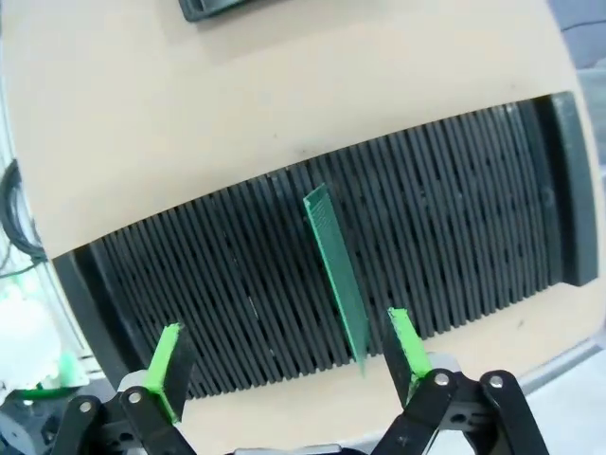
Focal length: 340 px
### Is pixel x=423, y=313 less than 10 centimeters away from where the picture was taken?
nope

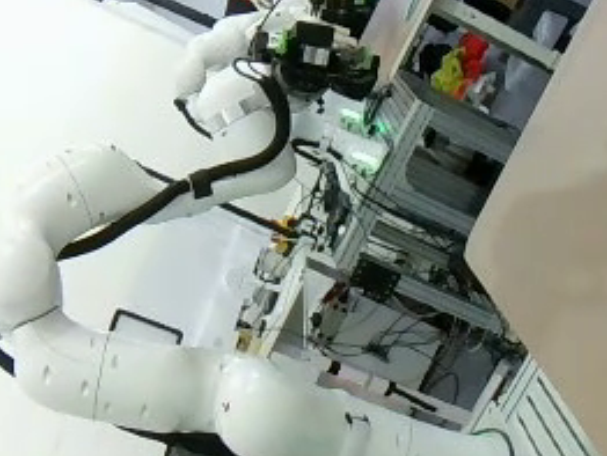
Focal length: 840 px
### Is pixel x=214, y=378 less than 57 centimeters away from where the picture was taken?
nope

